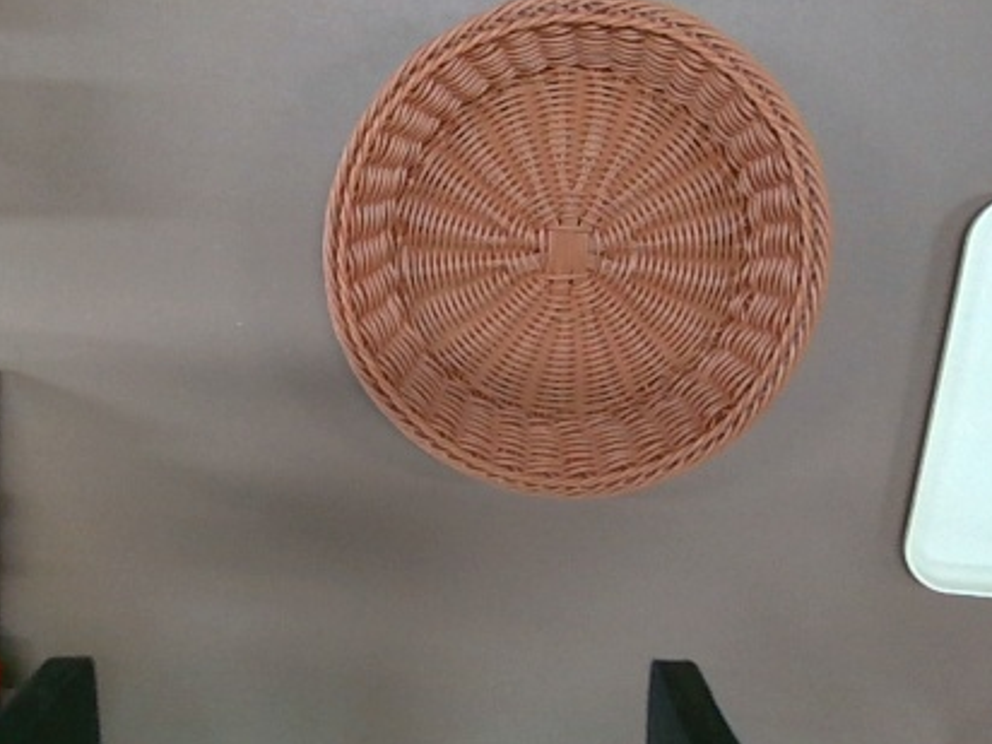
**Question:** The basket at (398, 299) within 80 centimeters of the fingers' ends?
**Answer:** yep

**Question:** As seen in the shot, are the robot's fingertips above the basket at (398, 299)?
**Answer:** nope

